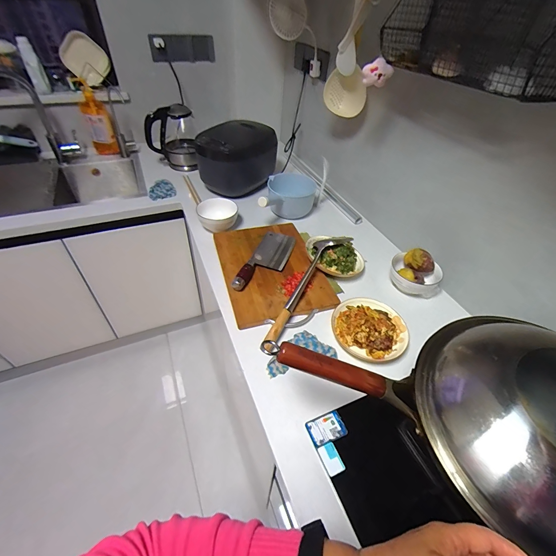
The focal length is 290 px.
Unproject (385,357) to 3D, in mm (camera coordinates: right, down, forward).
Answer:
(234, 173, 639)

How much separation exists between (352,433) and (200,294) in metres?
0.96

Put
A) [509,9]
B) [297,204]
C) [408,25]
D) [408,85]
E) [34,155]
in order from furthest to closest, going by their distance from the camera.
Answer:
[34,155]
[297,204]
[408,85]
[408,25]
[509,9]

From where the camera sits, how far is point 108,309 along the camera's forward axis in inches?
51.57

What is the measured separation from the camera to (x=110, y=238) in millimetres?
1067

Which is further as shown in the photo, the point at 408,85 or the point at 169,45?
the point at 169,45

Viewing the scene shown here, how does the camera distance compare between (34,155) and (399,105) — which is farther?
(34,155)

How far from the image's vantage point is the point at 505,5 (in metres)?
0.54

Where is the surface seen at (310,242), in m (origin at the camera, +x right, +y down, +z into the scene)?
(0.093, -0.102, 0.843)

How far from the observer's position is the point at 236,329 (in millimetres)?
681

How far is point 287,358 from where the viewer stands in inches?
15.79

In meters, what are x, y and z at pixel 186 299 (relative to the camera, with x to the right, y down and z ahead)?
(-0.434, 0.102, 1.392)

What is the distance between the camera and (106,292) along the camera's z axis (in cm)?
125.9

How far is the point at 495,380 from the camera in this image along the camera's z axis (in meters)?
0.42

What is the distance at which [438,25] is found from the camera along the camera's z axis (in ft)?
2.02

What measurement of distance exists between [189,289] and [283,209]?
2.089ft

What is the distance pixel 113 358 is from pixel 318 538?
150.1 cm

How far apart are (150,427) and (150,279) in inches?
27.71

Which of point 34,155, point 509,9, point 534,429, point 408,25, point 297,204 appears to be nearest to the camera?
point 534,429

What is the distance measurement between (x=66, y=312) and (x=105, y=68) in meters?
1.29

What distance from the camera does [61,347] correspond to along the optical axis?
1298mm

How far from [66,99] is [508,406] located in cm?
166.7

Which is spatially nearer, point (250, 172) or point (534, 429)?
point (534, 429)
